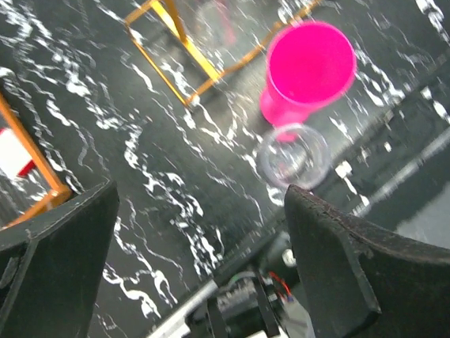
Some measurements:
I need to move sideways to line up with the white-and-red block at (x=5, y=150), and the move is 30.7 centimetres left.
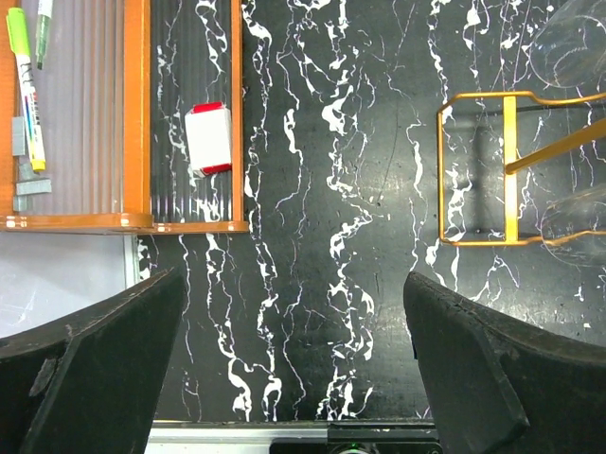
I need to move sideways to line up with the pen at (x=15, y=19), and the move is 23.7 centimetres left.
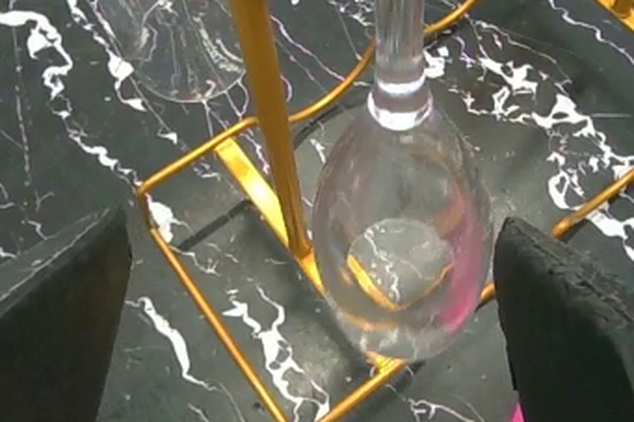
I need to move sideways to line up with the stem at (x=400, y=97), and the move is 1.8 centimetres right.
